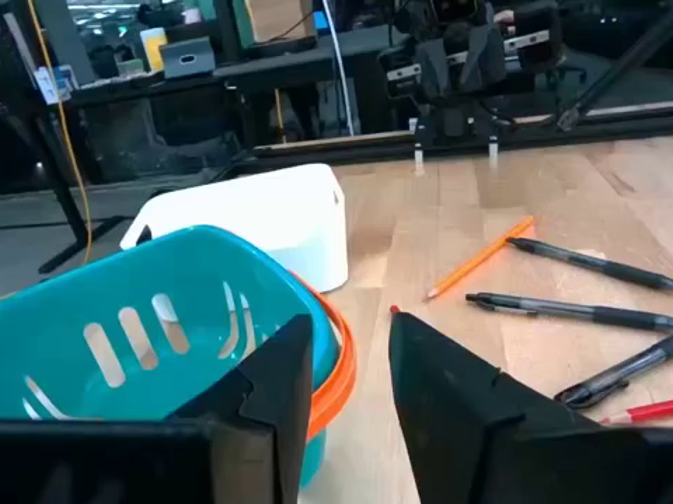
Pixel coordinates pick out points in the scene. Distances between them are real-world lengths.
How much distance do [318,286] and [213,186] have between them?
17.6 centimetres

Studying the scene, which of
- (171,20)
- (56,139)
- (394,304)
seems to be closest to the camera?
(394,304)

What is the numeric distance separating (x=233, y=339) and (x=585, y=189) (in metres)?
0.42

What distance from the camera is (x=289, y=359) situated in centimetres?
7.8

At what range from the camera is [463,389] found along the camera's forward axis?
69 millimetres

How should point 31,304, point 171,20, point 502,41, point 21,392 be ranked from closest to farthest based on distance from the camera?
point 21,392 → point 31,304 → point 502,41 → point 171,20

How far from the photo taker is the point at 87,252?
2.69 meters

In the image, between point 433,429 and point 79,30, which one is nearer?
point 433,429

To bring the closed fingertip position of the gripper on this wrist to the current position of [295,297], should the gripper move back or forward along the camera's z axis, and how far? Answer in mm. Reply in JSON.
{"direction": "forward", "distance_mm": 122}

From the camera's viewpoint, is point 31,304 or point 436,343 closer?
point 436,343

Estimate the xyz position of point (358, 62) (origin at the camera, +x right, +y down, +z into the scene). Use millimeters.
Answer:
(50, -448, 1079)

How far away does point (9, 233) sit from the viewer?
3.30 meters

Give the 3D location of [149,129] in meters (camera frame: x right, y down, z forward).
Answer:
(-1.393, -0.910, 3.303)

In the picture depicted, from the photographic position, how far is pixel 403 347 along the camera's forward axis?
0.09 m

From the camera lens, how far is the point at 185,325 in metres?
0.37

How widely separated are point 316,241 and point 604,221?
288mm

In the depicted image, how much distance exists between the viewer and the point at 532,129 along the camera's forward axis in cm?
67.6

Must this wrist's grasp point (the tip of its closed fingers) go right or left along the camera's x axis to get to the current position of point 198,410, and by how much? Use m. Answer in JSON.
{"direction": "left", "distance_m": 0.023}

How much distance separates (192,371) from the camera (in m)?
0.34

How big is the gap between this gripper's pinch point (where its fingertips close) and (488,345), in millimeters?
241

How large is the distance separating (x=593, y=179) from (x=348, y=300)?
350mm

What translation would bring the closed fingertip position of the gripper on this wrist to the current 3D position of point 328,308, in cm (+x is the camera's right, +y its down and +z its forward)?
(-0.8, 0.8, 11.8)

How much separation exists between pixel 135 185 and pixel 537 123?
347.3 centimetres

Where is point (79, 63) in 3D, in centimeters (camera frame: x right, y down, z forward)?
(-124.3, -91.0, 212.1)

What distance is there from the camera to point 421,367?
0.276 ft

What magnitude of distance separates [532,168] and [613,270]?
268 millimetres

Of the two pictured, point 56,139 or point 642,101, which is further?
point 56,139
